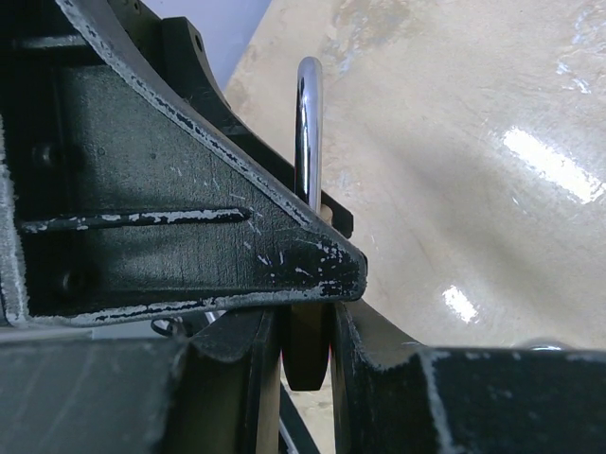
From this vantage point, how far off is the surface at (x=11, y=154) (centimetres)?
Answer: Around 7.8cm.
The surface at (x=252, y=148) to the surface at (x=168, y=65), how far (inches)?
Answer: Best guess: 2.0in.
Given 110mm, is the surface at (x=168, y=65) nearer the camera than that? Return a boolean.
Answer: False
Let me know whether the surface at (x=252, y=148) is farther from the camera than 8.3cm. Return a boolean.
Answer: True
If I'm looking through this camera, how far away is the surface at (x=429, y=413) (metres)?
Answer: Its depth is about 0.030m.
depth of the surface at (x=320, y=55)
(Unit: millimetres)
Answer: 359mm from the camera.
